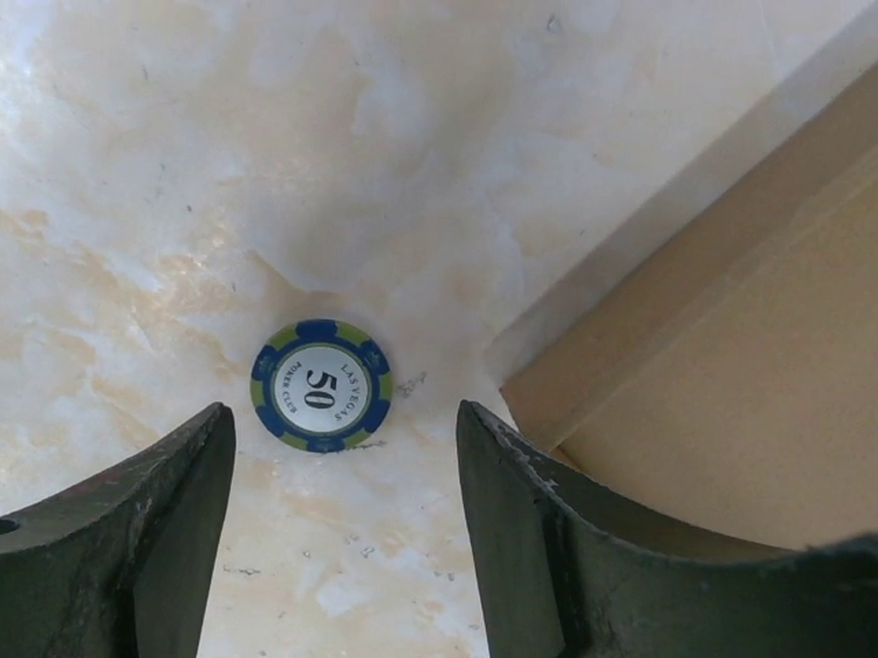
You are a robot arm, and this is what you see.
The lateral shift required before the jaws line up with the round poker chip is 0.7 cm left.
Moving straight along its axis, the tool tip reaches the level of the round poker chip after 1.8 cm.
